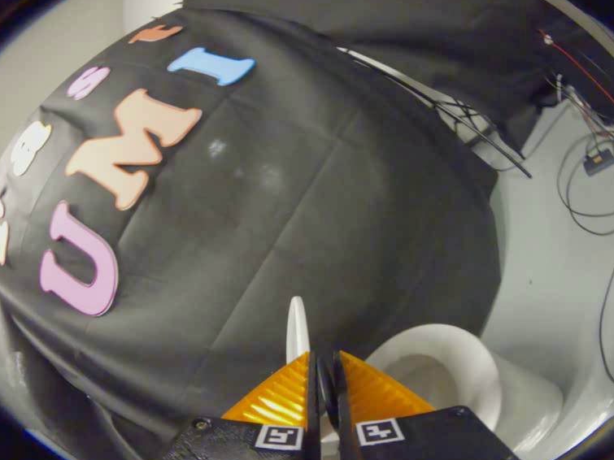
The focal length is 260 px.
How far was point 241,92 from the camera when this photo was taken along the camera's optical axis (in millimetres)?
609

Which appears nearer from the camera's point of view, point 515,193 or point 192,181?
point 192,181

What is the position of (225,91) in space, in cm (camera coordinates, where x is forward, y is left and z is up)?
(60.6, 23.3, 44.2)

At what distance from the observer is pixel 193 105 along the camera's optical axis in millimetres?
597

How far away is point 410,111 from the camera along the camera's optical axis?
645 millimetres

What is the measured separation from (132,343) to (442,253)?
2.917ft

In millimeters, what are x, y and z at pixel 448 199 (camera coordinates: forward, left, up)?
(619, -373, 96)

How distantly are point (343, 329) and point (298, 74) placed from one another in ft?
2.580

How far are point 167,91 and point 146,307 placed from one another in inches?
27.84

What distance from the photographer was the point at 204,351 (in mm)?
552

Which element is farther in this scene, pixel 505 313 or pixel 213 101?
pixel 213 101

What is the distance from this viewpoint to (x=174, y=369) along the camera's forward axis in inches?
21.13

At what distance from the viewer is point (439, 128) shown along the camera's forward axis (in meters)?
0.654

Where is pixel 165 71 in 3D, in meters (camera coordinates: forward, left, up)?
(0.604, 0.481, 0.603)

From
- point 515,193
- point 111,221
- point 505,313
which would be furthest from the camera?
point 515,193

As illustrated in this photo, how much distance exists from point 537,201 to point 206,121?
3.172ft

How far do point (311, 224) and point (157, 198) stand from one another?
39.4 cm

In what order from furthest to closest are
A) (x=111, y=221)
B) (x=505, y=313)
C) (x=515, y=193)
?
(x=515, y=193)
(x=111, y=221)
(x=505, y=313)

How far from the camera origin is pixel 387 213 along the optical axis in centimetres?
60.0

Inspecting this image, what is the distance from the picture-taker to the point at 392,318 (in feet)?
1.903

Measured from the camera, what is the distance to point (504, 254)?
1.965 feet

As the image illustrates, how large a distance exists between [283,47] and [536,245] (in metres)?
0.990
